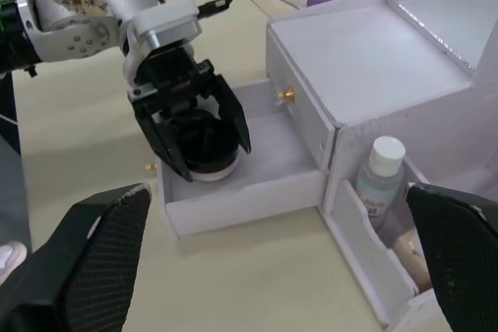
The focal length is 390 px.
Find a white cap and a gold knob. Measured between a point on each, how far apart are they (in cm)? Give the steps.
White cap: at (388, 150), depth ≈ 26.7 cm
Gold knob: at (285, 96), depth ≈ 34.4 cm
Gap across the image ≈ 8.0 cm
Depth gap = 34.4 − 26.7 = 7.7 cm
Distance = √(gap across the image² + depth gap²) = √(8.0² + 7.7²) = 11.1 cm
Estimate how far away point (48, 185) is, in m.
0.39
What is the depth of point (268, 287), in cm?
31.8
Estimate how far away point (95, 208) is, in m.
0.08
